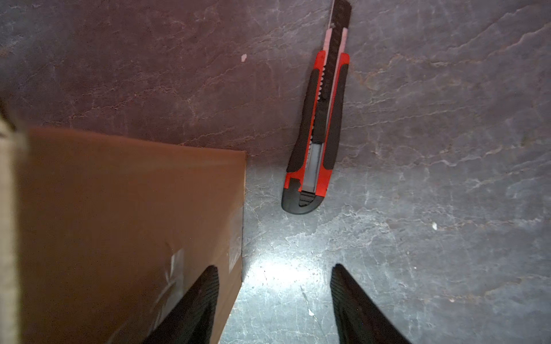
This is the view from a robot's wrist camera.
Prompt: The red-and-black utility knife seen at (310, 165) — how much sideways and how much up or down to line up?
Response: Move the gripper 3.7 centimetres to the right and 1.0 centimetres up.

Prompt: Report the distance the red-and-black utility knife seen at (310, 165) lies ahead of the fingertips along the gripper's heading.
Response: 9.4 centimetres ahead.

